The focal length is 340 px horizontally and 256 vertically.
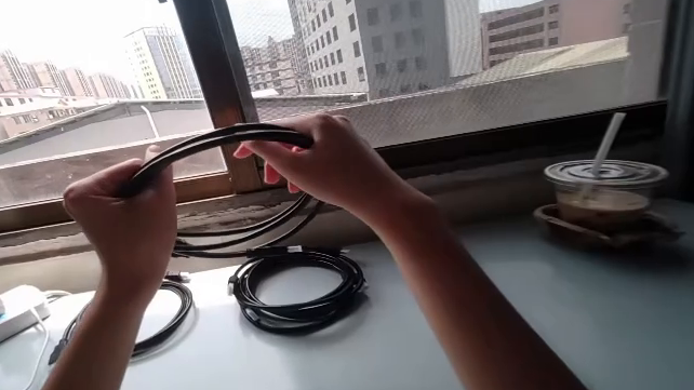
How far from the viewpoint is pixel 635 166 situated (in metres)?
0.498

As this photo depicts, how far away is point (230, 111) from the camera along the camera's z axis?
0.456 metres

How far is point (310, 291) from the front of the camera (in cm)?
46.3

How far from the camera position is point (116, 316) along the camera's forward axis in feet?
0.549

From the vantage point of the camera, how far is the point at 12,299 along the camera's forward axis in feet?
1.310

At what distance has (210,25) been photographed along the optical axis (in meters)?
0.404

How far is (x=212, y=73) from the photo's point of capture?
42.8 cm

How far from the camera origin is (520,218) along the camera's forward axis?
563mm

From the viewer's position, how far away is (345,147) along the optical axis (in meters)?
0.210
